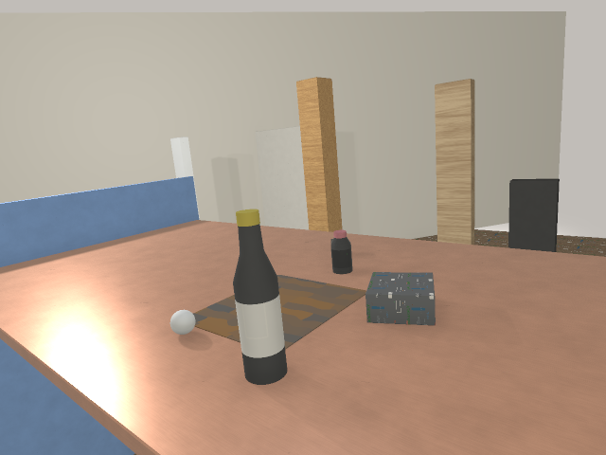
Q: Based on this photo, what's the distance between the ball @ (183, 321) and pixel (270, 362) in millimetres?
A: 224 mm
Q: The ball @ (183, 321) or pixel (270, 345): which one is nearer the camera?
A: Pixel (270, 345)
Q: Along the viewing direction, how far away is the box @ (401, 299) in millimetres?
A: 660 mm
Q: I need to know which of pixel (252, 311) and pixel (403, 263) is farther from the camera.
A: Pixel (403, 263)
